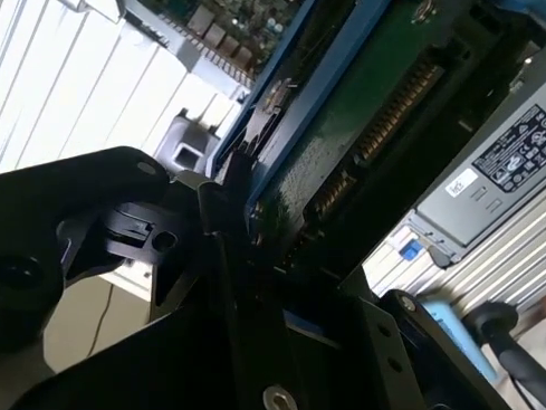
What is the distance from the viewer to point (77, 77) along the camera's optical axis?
49.8cm

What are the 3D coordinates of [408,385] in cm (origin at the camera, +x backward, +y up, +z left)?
(-8.6, -3.5, -2.6)

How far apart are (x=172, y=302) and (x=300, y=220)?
0.036 meters

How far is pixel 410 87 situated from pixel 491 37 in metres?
0.017

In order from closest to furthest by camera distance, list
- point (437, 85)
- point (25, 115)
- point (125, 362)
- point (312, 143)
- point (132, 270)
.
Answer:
point (125, 362), point (437, 85), point (312, 143), point (25, 115), point (132, 270)

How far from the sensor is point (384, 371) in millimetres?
85

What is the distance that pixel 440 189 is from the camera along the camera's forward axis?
0.382 meters

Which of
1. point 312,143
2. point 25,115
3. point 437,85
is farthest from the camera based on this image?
point 25,115

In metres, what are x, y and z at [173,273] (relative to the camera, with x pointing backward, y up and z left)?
(-0.112, -0.017, 0.025)

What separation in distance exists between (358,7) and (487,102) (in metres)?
0.050

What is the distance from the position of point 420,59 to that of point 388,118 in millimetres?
13

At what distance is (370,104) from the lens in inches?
3.94

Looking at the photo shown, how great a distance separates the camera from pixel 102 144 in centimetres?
53.9

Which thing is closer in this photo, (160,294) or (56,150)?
(160,294)

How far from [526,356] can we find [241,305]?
676 mm

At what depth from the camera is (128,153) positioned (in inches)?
4.37

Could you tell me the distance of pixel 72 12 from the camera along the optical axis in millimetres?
464

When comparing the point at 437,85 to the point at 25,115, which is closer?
the point at 437,85

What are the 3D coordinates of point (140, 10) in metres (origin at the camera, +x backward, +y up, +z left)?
(-0.322, 0.143, 0.098)

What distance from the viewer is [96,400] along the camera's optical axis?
0.061 metres

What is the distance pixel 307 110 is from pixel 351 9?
0.036m

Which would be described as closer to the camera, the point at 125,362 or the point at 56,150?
the point at 125,362

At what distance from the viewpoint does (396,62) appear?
9.7cm
